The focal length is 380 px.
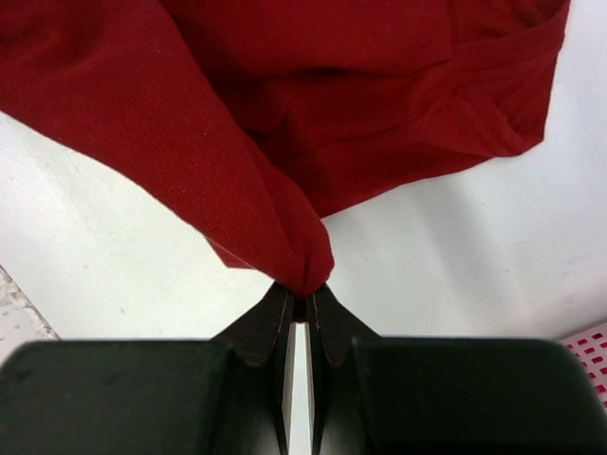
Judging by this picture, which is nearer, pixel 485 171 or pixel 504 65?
pixel 504 65

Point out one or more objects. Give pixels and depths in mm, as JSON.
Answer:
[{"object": "cloth", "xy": [285, 124], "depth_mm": 259}]

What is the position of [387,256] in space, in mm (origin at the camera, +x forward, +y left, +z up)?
(296, -69, -24)

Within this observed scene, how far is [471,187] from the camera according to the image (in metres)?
0.264

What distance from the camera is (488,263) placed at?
0.284 meters

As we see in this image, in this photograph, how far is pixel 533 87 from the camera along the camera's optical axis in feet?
0.754

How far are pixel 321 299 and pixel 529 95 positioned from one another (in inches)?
8.32

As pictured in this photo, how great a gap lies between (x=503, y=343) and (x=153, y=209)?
315 mm

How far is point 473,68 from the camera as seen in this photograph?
0.748 ft

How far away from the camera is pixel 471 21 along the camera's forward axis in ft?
0.708

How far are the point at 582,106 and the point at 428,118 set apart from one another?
0.314ft

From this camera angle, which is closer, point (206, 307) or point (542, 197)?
point (542, 197)

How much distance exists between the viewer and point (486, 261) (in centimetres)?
28.4

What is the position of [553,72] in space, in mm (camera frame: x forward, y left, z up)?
(225, -155, 94)

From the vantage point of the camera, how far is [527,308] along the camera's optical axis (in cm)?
29.3

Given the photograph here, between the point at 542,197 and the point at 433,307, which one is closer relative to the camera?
the point at 542,197

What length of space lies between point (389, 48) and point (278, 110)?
8.0 centimetres

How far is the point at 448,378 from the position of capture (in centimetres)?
3.1
